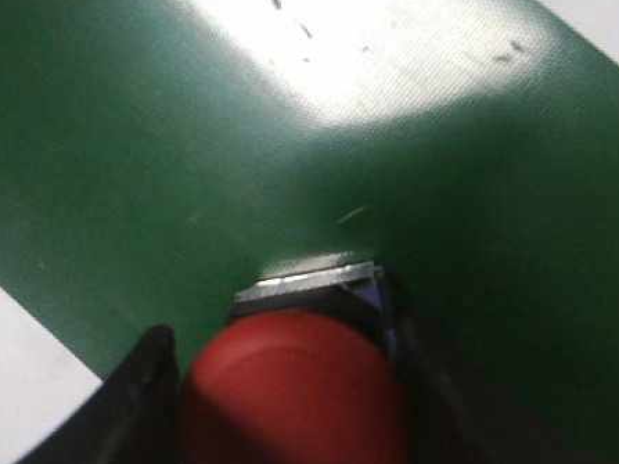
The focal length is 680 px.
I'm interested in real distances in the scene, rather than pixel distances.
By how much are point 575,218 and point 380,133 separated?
0.168ft

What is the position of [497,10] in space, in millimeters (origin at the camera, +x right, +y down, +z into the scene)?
(46, -54, 165)

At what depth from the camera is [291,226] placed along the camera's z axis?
178 mm

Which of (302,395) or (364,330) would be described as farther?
(364,330)

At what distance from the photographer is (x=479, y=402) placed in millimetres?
87

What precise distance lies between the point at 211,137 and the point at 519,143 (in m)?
0.078

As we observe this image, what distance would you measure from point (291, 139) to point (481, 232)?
0.174 ft

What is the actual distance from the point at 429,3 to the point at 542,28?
0.027 m

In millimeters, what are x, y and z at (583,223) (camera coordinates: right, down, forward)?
(66, -2, 169)

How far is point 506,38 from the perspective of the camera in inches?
6.53

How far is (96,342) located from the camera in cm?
18.9

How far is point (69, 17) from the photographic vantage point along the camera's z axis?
18.0 cm

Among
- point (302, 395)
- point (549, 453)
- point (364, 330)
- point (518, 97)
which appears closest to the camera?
point (549, 453)

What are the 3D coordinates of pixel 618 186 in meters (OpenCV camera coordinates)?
(0.074, -0.011, 0.167)

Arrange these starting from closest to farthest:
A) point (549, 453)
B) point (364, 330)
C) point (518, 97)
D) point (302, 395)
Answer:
1. point (549, 453)
2. point (302, 395)
3. point (364, 330)
4. point (518, 97)

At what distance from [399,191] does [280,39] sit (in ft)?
0.163

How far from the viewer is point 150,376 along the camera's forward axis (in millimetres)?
95

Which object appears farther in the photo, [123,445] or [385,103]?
[385,103]

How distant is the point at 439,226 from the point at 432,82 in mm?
36

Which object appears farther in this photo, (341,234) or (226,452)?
(341,234)

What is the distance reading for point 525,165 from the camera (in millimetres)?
169

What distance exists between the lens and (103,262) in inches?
7.33

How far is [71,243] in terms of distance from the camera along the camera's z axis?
0.613 ft
